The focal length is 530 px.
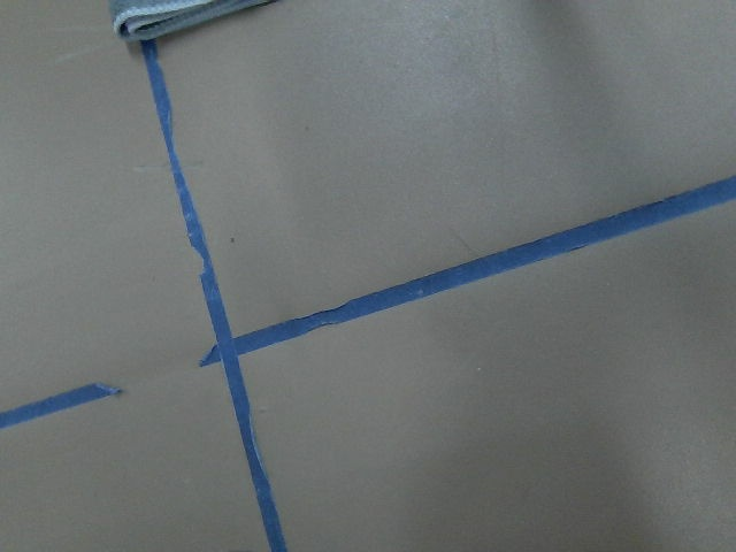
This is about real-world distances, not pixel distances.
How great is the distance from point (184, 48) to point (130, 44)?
3.8cm

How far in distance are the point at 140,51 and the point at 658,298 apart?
31.5 cm

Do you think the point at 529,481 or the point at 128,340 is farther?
the point at 128,340

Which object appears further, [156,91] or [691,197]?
[156,91]

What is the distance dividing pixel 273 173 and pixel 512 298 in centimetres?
14.4

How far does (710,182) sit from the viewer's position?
238 mm

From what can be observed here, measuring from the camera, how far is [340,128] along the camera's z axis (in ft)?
0.93

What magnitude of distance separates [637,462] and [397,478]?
113 millimetres

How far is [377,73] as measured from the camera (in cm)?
28.0

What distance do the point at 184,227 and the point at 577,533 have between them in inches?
10.19

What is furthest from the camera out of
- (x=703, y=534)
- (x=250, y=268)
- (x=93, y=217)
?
(x=93, y=217)

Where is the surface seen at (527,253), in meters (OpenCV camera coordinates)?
(0.076, -0.010, 0.258)

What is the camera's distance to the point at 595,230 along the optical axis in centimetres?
25.0

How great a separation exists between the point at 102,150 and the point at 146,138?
0.03 meters

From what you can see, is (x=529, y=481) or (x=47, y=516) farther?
(x=47, y=516)

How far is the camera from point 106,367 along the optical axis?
0.32 meters

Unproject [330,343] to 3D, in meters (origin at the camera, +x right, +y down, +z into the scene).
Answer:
(-0.021, 0.037, 0.282)

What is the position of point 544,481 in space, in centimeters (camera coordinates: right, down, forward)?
(8.3, 9.8, 25.2)

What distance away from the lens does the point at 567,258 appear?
0.25m

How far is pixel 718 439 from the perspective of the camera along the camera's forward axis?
23.4 centimetres

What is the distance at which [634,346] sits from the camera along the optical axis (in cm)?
24.4

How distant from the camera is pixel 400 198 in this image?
0.28m

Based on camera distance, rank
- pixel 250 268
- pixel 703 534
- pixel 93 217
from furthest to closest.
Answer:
pixel 93 217 → pixel 250 268 → pixel 703 534
